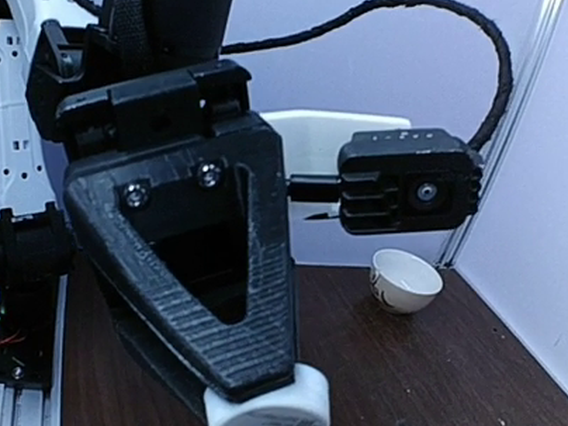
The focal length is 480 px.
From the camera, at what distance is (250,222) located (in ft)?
0.393

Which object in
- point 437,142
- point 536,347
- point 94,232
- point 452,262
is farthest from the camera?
point 452,262

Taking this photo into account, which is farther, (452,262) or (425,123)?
(452,262)

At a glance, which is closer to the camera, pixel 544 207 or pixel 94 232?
pixel 94 232

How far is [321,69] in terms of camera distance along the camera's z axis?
26.85 inches

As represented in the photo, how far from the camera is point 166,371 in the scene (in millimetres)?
126

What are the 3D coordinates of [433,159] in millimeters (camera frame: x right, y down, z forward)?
(52, -18, 160)

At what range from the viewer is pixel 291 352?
0.096 metres

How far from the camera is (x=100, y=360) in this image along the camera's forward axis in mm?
477

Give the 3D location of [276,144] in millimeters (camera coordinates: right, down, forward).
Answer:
(-2, -20, 138)

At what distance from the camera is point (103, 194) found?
122 mm

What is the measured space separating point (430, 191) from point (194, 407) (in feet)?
0.359

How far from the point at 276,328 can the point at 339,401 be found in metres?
0.474

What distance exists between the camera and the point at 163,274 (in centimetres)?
10.9

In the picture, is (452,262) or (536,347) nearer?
(536,347)

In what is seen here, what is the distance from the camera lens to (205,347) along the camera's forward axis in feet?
0.314

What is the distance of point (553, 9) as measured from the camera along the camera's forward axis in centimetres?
72.9

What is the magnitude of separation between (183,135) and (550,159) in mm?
788

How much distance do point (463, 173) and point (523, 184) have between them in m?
0.743

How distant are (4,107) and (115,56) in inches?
10.38

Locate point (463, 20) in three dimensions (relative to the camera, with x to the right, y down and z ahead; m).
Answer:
(0.299, -0.318, 0.711)

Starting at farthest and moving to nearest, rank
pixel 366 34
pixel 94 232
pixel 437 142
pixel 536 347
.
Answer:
pixel 536 347 → pixel 366 34 → pixel 437 142 → pixel 94 232

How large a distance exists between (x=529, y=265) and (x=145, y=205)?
808mm
